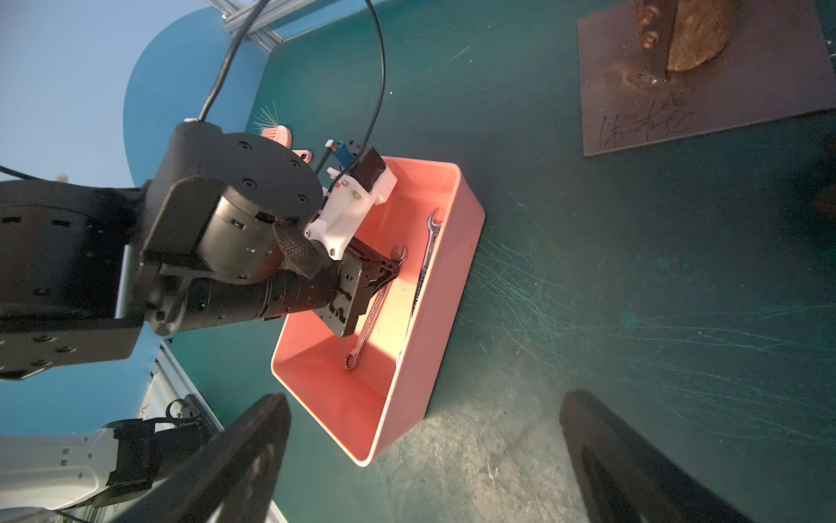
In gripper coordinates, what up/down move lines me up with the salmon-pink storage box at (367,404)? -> The gripper should go 176 millimetres down.
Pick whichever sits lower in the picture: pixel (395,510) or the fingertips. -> In the picture, pixel (395,510) appears lower than the fingertips.
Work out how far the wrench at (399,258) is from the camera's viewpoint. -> 354 millimetres from the camera.
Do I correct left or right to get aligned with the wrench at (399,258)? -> The answer is left.
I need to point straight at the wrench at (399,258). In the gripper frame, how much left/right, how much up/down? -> Go 22 millimetres left and 75 millimetres down.
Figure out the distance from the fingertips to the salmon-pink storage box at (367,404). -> Approximately 231 millimetres.
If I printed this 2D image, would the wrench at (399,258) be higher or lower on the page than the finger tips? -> The wrench at (399,258) is higher in the 2D image.
